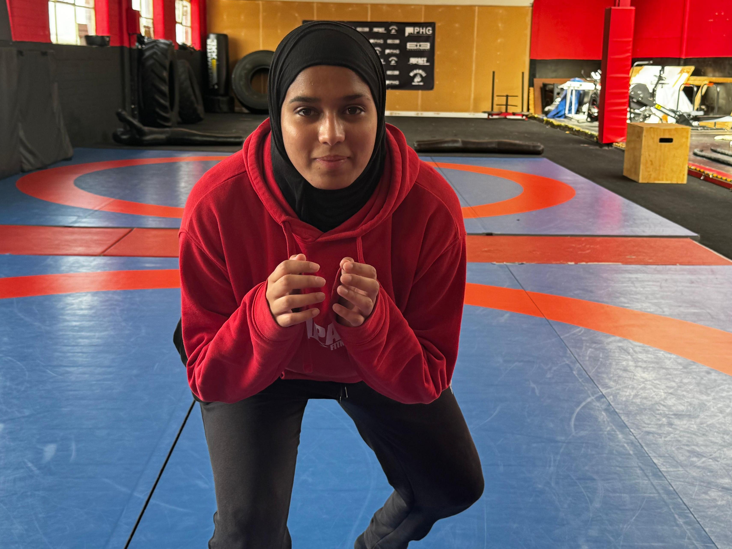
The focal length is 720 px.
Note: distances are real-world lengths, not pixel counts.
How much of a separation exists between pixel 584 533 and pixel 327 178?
1.30m

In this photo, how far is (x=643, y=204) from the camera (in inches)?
288

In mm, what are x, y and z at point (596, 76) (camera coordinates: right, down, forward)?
(5550, -4758, 17299)

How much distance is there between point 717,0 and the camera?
17271 mm

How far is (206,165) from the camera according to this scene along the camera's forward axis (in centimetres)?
892

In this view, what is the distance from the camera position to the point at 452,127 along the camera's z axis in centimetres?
1582

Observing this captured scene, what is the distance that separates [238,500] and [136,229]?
4.32 m

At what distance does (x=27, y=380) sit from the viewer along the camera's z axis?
2952mm

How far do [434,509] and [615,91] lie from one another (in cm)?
1177

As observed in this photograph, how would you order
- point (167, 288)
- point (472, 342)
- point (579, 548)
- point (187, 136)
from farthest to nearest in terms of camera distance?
1. point (187, 136)
2. point (167, 288)
3. point (472, 342)
4. point (579, 548)

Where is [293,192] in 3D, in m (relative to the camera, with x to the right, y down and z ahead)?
(-0.16, -0.18, 1.58)

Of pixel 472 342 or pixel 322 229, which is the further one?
pixel 472 342

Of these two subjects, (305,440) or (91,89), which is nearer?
(305,440)

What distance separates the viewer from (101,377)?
2.99 metres

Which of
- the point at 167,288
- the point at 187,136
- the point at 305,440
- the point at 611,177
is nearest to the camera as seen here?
the point at 305,440

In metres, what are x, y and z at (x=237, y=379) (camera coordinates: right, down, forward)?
(-0.28, 0.23, 1.57)

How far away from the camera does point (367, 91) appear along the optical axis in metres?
1.46

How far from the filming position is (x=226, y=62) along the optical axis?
59.3 ft

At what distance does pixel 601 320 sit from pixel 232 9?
17424 millimetres

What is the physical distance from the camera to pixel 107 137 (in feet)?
37.5

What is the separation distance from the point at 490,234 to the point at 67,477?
13.0ft

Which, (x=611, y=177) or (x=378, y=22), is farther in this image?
(x=378, y=22)

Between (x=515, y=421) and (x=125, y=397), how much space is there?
1499 mm
